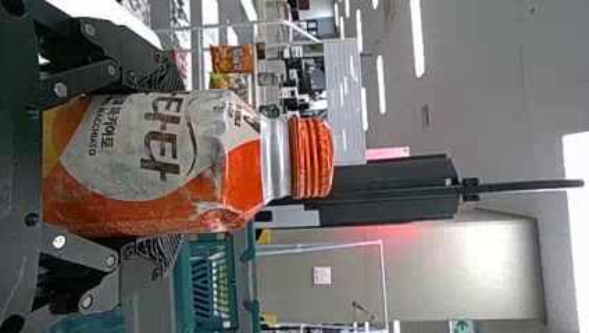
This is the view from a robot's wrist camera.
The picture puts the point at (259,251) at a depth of 2.25 meters.
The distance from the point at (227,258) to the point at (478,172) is 2.92 meters.
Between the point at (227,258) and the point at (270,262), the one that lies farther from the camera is the point at (270,262).
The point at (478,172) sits 2.82 meters from the camera.
